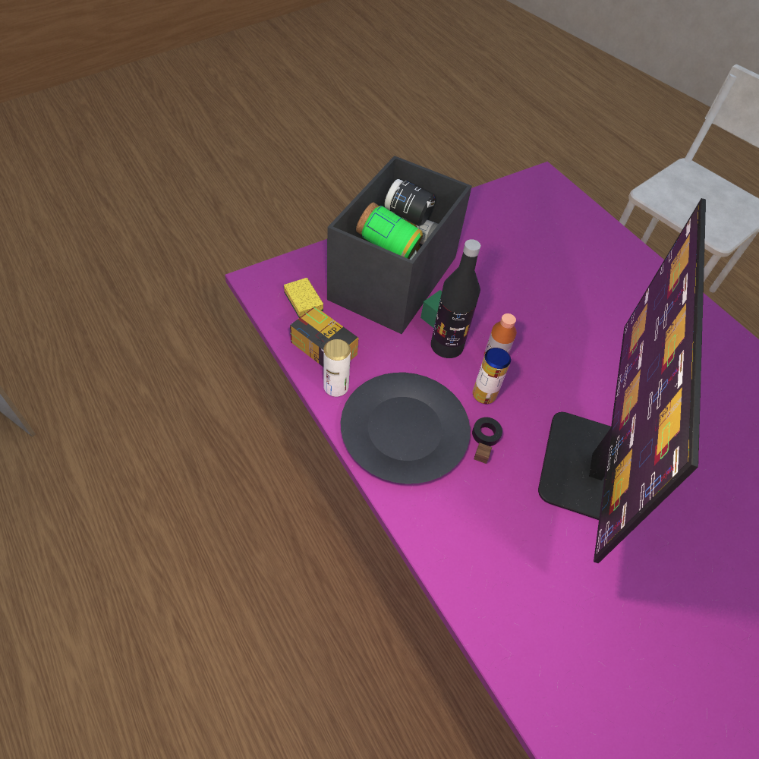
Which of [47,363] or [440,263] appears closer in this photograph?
[440,263]

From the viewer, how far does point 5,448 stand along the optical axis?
209.7 cm

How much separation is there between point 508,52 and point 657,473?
12.660 feet

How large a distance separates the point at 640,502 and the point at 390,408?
56.6cm

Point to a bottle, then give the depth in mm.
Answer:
(457,305), 1253 mm

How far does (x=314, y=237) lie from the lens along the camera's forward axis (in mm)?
2818

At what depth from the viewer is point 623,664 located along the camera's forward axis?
1.04 meters

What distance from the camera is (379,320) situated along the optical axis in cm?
142.8

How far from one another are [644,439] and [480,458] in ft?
1.22

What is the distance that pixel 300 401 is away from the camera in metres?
2.29

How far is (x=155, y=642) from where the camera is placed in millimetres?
1776

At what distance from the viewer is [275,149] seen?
3180 millimetres

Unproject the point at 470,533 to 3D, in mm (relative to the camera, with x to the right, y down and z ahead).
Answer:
(170, 287, 1152)

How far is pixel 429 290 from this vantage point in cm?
148.6

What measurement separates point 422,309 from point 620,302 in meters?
0.51

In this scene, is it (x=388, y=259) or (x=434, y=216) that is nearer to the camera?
(x=388, y=259)

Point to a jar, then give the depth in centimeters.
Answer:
(388, 231), 129.6 centimeters

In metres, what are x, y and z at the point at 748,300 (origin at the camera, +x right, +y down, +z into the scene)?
(1.652, -0.352, 2.777)

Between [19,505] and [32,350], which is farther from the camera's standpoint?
[32,350]
